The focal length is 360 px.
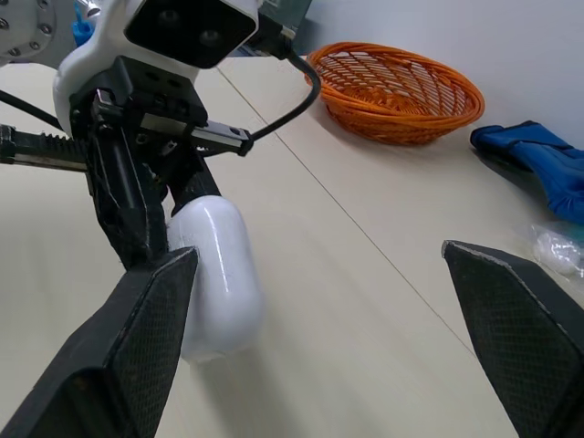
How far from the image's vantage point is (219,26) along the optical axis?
14.6 centimetres

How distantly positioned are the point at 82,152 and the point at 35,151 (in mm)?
19

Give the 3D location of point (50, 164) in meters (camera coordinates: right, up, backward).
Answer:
(-0.110, 0.024, -0.158)

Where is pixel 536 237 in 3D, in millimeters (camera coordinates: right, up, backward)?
(290, -23, -423)

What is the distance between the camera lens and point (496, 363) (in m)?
0.078

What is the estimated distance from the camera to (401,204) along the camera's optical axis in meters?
0.440

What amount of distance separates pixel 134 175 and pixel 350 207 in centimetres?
31.1

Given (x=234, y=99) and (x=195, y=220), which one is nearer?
(x=195, y=220)

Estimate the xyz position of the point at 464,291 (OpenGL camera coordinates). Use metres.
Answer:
(0.045, -0.019, -0.094)

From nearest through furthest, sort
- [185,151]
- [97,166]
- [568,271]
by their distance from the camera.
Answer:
[97,166], [185,151], [568,271]

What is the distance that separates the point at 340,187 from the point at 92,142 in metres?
0.329

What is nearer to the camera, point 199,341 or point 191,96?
point 199,341

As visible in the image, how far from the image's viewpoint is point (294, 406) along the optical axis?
24.1 cm

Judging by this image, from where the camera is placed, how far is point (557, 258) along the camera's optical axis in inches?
15.26

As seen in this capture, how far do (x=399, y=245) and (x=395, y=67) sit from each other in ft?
1.371

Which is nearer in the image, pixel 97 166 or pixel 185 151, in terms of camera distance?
pixel 97 166

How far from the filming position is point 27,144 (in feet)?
0.487

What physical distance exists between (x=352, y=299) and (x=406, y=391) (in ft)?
0.279

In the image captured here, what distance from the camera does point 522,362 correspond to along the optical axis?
6.9 centimetres

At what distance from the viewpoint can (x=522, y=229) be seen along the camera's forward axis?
44.7 cm

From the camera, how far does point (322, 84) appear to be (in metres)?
0.514

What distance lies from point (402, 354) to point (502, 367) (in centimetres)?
22.9

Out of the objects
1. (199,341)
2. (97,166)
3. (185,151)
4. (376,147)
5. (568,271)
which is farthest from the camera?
(376,147)
